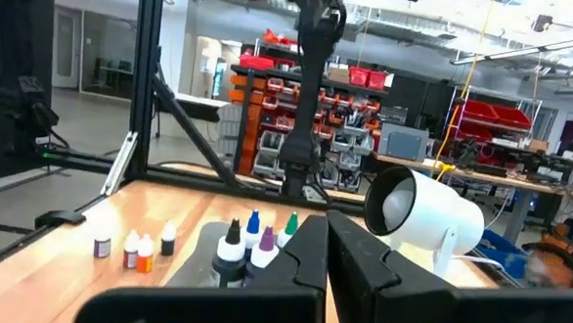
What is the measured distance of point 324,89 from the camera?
2.271m

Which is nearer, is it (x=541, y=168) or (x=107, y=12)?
(x=541, y=168)

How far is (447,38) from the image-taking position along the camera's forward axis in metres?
4.603

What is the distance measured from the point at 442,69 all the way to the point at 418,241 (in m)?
5.050

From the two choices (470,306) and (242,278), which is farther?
(242,278)

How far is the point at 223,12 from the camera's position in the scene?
4585mm

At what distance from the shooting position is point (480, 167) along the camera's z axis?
2531mm

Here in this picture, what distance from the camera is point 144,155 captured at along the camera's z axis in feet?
2.355

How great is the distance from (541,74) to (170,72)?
18.192 feet

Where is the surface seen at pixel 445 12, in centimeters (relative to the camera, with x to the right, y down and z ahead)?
(217.7, -204.1, 428.5)

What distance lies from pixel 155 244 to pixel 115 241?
0.183 ft

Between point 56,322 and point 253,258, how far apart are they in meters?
0.200

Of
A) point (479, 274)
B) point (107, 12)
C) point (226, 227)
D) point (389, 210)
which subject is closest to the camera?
point (226, 227)

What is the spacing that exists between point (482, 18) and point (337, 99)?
3.392m

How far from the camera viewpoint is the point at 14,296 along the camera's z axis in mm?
333

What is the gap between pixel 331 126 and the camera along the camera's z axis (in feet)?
7.536

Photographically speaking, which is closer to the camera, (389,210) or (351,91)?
(389,210)

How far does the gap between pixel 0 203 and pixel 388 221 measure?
2674mm

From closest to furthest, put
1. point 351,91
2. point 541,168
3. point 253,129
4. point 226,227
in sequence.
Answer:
1. point 226,227
2. point 351,91
3. point 253,129
4. point 541,168

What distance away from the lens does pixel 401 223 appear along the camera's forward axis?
41.3 centimetres

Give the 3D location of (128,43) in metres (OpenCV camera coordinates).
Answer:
(-2.300, -1.717, 4.691)

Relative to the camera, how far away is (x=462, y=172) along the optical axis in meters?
2.324

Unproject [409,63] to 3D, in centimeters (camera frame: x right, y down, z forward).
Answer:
(186.3, -148.9, 476.5)
